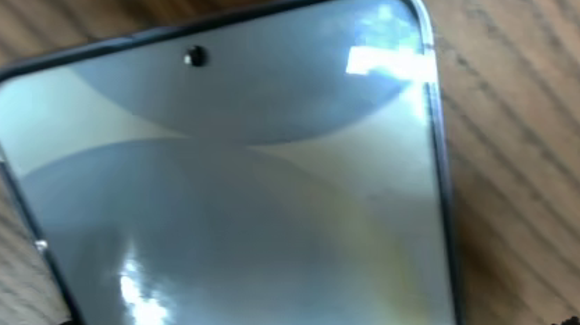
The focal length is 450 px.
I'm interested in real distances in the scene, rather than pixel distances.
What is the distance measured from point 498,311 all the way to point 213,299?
6.7 cm

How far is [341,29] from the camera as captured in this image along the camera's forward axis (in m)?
0.082

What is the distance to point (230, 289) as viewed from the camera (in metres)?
0.094

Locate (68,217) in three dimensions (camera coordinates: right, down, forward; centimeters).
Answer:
(-4.2, 1.1, 8.8)

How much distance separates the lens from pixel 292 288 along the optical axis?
0.096 meters

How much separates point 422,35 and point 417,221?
38 mm

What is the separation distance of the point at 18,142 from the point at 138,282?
0.113ft

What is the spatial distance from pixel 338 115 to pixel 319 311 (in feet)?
0.142

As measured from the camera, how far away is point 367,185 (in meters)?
0.091

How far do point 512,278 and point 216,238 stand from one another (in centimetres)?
6.8

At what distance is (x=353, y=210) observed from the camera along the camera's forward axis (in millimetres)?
92

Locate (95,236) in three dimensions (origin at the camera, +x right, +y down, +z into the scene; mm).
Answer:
(-38, 15, 89)

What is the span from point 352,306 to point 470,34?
61 millimetres

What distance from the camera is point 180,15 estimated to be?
0.264 ft

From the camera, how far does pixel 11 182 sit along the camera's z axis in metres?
0.086

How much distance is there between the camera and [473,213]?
95 millimetres

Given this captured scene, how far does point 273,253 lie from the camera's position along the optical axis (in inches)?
3.66

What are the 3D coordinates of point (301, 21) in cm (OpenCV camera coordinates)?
(0.2, -2.5, 8.1)
